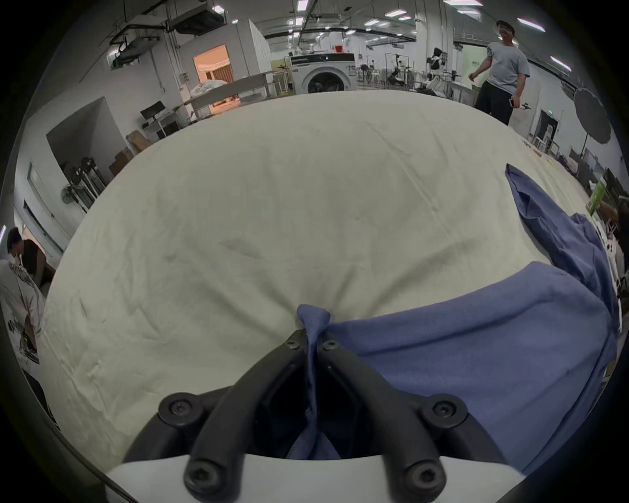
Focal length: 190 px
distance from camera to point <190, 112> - 3.83 m
